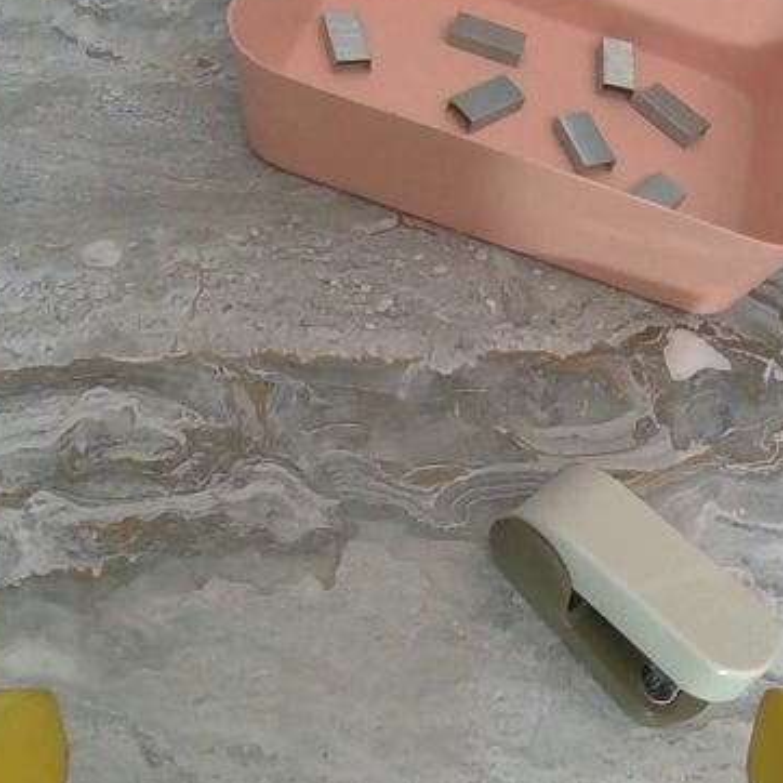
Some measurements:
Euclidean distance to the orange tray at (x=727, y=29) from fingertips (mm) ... 306
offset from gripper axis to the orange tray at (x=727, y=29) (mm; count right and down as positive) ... 118, -67
